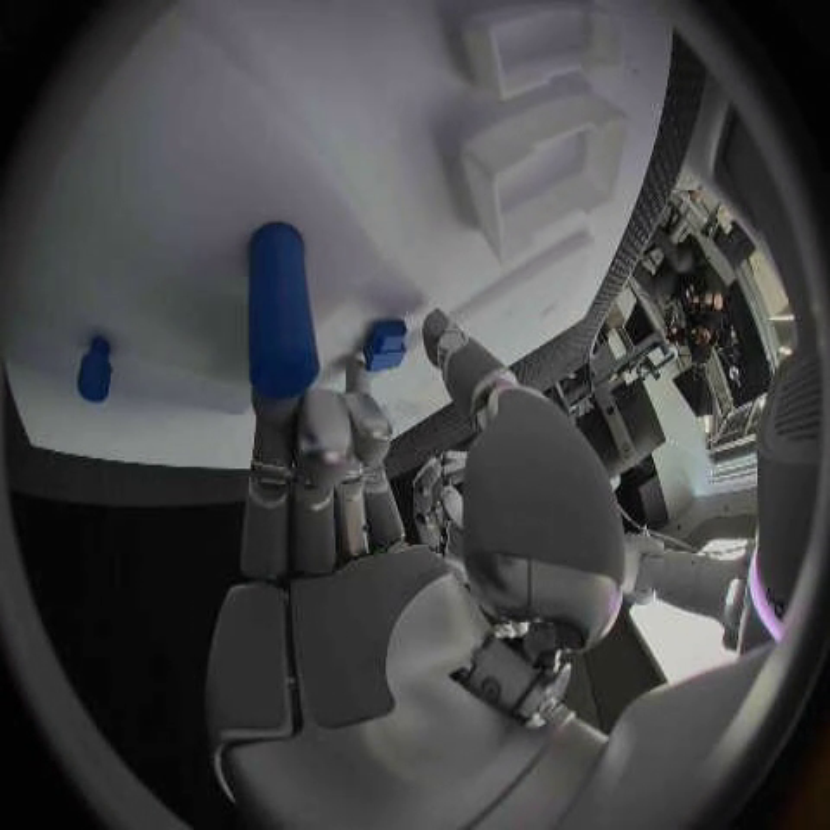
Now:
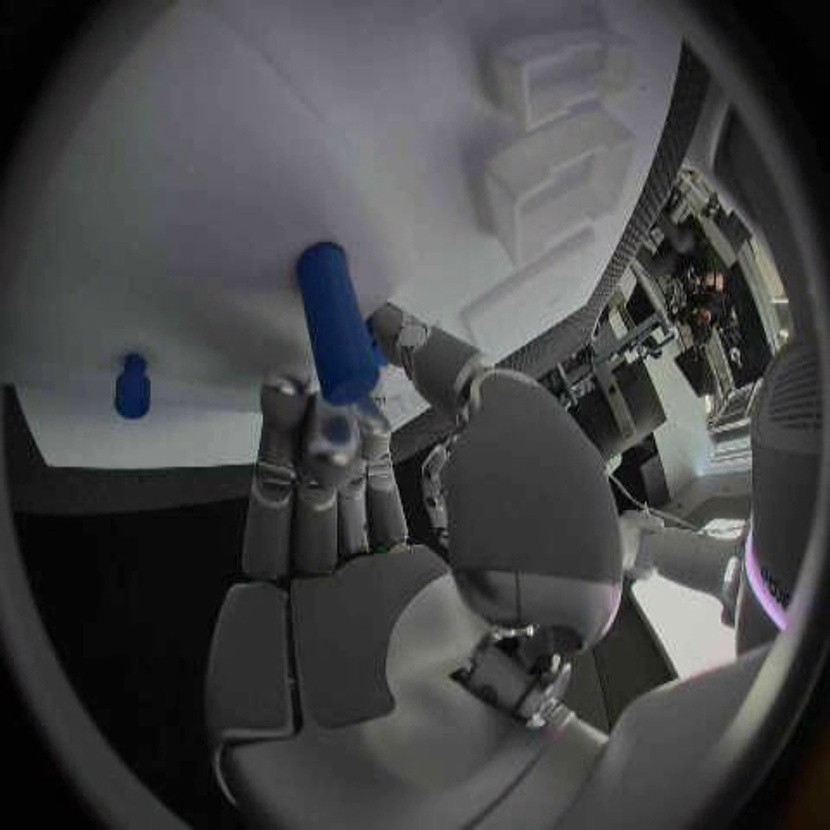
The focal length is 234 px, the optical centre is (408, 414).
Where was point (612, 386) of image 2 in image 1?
[611, 406]
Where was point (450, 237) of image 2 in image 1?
[427, 229]
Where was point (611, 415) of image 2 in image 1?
[609, 436]
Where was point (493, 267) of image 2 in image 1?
[479, 267]
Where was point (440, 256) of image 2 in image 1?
[417, 251]
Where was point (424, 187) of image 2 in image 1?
[393, 171]
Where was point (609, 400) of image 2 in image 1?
[608, 420]
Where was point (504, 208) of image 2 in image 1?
[482, 193]
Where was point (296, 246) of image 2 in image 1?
[251, 228]
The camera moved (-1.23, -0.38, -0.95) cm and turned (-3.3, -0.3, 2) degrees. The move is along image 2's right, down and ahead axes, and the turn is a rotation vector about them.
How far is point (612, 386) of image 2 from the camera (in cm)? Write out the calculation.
Same point in image 1: (611, 406)
Lens distortion: too large to triangulate
Depth by eye ≈ 89.1 cm
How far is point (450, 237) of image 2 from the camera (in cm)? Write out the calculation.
Same point in image 1: (427, 229)
Lens distortion: too large to triangulate
Depth by eye ≈ 9.2 cm
